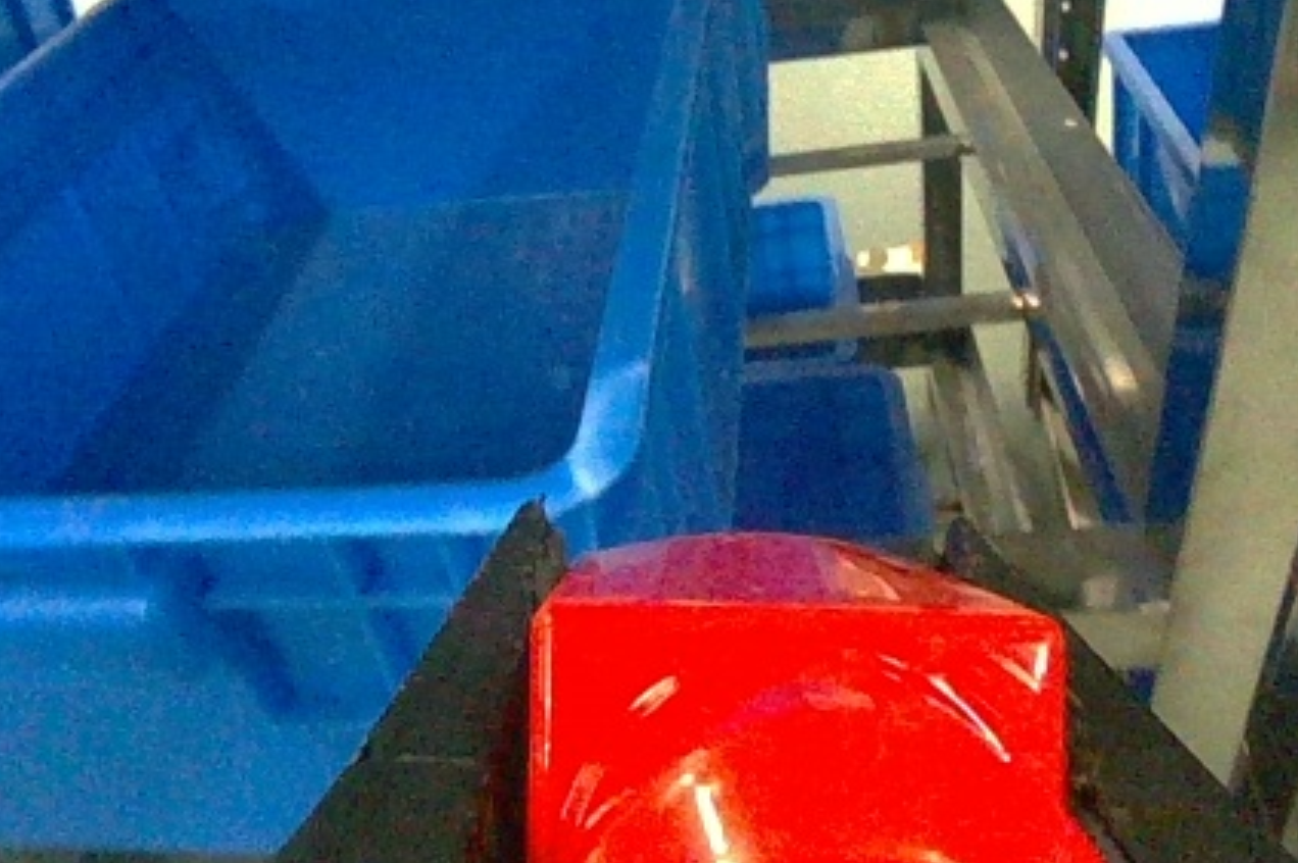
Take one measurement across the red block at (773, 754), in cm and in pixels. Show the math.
True size ≈ 3.1 cm
Edge pixels: (528, 754), (1069, 754)
Apparent size = 1069 - 528 = 541 px
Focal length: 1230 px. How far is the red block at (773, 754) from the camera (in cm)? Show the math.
Depth = focal length · true size / apparent size = 1230 · 3.1 / 541 = 7.0 cm
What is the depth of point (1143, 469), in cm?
48.8
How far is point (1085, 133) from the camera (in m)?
0.670
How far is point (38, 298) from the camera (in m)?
0.559
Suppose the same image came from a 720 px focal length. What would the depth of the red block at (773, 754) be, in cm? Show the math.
Depth = focal length · true size / apparent size = 720 · 3.1 / 541 = 4.1 cm
